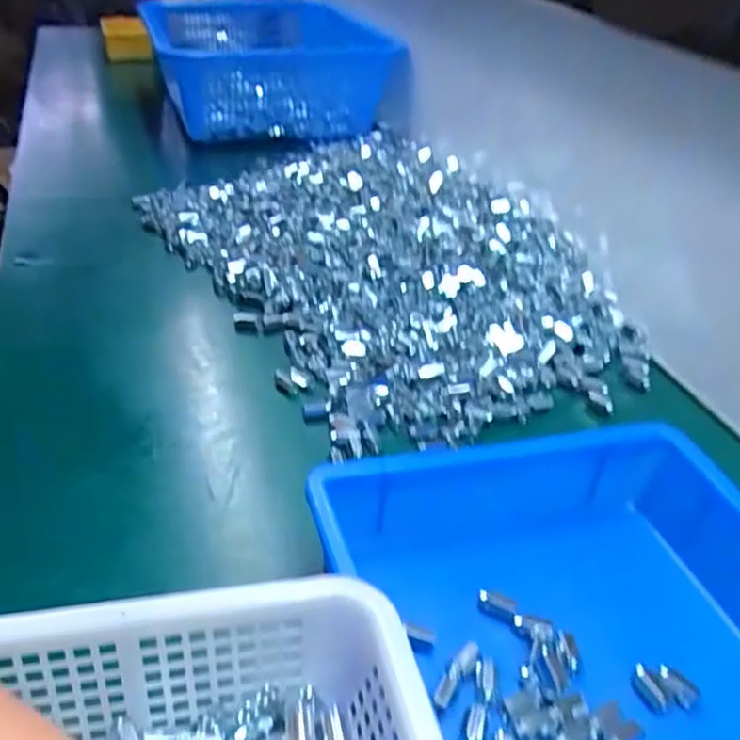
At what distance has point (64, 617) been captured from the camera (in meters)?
0.27

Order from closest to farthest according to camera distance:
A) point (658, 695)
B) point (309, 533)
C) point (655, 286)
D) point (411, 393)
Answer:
point (658, 695), point (309, 533), point (411, 393), point (655, 286)

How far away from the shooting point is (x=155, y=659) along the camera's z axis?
0.950 feet

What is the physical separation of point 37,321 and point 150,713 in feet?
1.50

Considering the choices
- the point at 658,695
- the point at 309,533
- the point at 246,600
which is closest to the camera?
the point at 246,600

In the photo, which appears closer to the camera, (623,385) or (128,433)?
(128,433)

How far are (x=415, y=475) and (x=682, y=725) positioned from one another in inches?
7.36

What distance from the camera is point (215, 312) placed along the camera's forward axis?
664 mm

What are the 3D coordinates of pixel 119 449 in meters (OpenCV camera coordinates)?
(-0.184, 0.058, 0.492)

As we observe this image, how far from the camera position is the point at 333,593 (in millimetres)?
303

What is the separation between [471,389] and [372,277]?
17.9 centimetres

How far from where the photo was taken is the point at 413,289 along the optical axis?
68.5 centimetres

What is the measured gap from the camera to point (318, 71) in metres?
1.08

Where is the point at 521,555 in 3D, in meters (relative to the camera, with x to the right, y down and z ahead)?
(0.101, 0.127, 0.474)

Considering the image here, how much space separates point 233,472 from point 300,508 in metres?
0.07

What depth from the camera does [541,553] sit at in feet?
1.56

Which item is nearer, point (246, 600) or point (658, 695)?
point (246, 600)

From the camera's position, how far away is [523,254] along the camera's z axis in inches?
28.46

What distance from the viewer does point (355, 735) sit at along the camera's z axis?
29.3cm

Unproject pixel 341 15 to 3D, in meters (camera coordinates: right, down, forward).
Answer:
(-0.052, -0.551, 1.176)

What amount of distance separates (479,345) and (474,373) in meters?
0.03

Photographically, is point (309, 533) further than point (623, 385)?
No

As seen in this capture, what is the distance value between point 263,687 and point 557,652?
16.8cm
